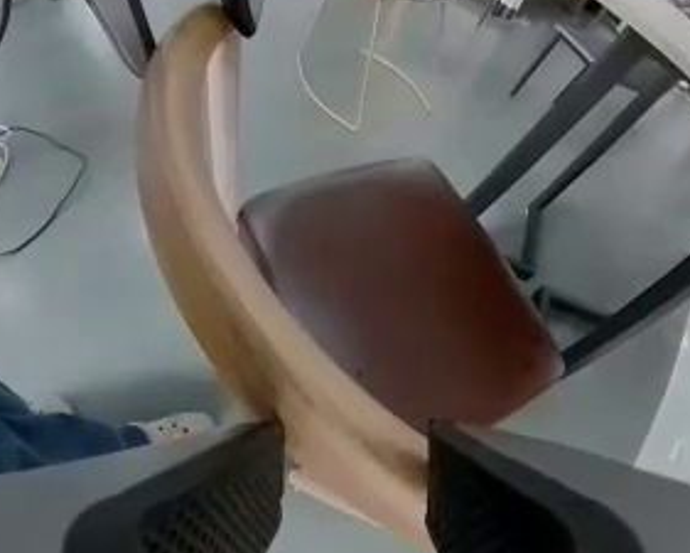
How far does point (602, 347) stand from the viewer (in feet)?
2.00

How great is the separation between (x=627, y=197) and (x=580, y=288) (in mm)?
701

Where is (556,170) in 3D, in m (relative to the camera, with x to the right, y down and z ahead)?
(0.861, -0.420, 1.336)

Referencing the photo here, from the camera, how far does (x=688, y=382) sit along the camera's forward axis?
1.09 meters

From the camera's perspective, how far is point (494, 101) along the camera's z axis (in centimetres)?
148.3

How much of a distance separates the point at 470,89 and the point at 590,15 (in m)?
3.15

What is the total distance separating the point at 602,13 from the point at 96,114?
195.80 inches

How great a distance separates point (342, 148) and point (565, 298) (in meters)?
0.81

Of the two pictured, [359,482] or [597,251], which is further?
[597,251]

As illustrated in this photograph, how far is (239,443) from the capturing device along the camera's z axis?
0.317ft

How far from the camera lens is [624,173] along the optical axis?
145.8 cm

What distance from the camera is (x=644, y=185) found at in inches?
57.73

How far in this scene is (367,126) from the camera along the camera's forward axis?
120.2 centimetres

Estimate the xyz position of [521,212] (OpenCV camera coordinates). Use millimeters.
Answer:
(599, -210, 1162)

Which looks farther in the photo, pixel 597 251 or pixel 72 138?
pixel 597 251

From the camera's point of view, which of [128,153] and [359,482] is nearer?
[359,482]

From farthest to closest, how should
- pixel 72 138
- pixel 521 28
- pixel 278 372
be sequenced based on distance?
pixel 521 28 > pixel 72 138 > pixel 278 372

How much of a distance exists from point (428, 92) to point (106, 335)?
4.611 ft

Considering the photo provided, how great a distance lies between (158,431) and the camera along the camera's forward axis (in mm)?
618

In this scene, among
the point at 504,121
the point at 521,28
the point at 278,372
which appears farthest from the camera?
the point at 521,28

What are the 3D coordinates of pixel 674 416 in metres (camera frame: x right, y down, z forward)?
(1.165, 0.530, 1.024)

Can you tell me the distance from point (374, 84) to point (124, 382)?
1.29m

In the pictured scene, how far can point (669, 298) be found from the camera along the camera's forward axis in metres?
0.48
